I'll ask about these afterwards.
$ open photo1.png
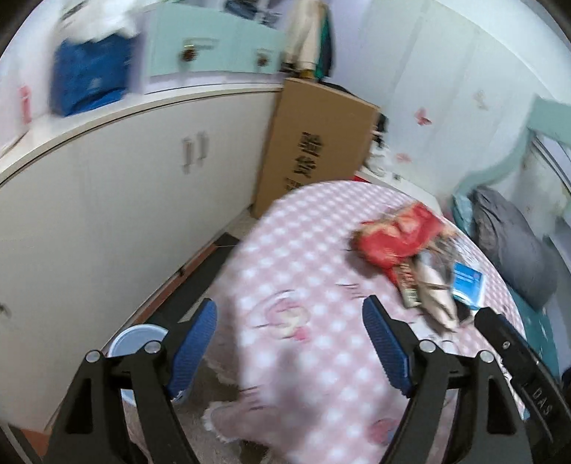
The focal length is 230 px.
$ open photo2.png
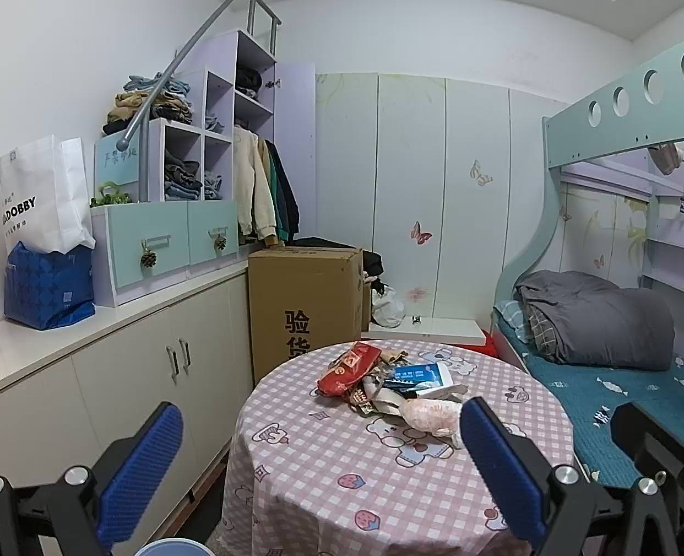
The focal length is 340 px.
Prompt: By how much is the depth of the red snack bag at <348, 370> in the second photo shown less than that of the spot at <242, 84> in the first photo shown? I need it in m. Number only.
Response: 0.239

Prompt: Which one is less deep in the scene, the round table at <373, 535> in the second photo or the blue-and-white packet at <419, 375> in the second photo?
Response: round table

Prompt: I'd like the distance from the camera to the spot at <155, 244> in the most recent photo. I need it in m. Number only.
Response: 0.963

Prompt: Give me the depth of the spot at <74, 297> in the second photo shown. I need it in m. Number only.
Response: 0.696

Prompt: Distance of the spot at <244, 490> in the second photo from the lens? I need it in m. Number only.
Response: 0.478

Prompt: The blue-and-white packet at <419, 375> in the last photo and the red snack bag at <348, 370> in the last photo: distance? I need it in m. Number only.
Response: 0.122

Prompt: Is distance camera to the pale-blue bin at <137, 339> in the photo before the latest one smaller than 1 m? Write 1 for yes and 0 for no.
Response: 1

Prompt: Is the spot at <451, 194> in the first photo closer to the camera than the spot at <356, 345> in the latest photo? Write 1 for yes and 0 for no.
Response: 0

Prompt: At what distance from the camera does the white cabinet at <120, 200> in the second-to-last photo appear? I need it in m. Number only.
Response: 0.478

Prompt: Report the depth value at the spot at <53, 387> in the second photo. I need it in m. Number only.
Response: 0.483

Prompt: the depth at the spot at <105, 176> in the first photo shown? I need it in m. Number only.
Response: 0.399

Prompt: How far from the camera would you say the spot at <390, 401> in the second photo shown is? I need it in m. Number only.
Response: 0.487

